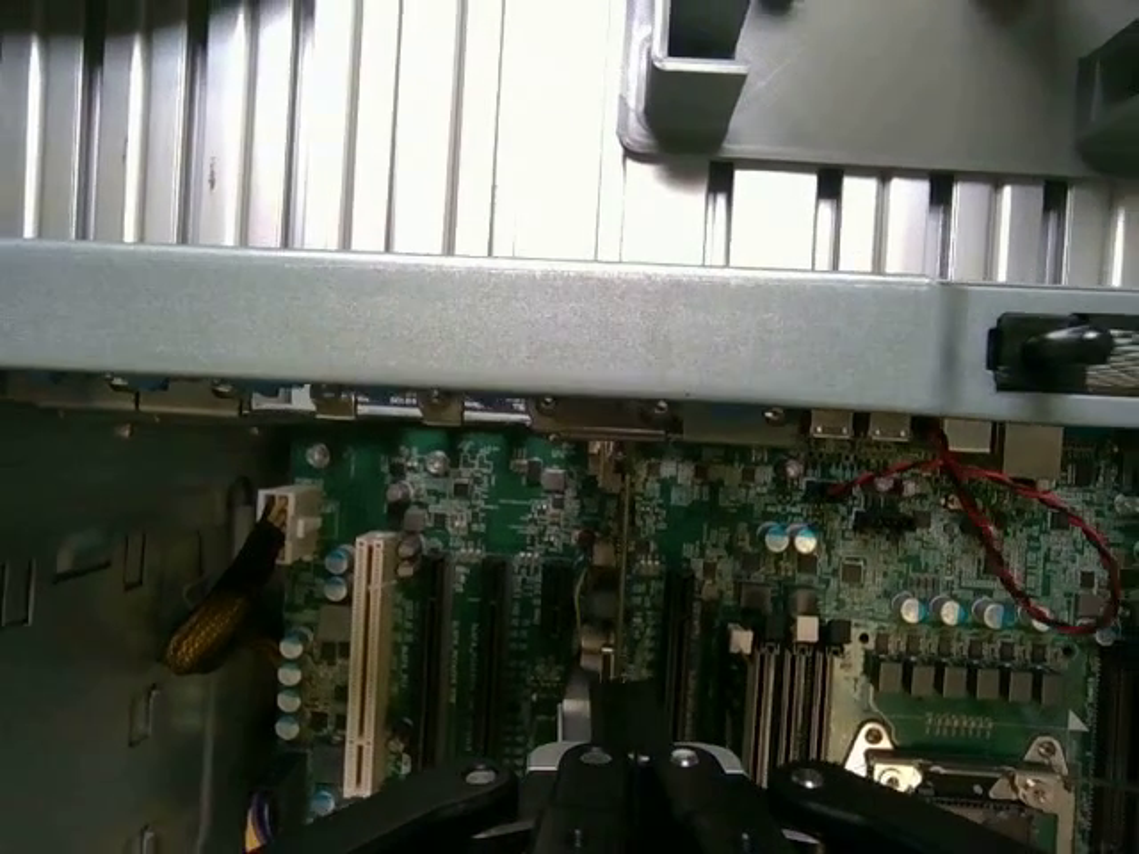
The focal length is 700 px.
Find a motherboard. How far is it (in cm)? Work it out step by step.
Position in the image: (805, 618)
Edges: (285, 613), (1104, 652)
Size in the image = sqrt((1104 - 285)^2 + (652 - 613)^2) = 820 px
True size ≈ 27.6 cm
Depth = focal length * true size / size in the image = 700 * 27.6 / 820 = 23.6 cm
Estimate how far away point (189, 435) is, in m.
0.198
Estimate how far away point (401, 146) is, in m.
0.255
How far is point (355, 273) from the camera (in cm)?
8.6
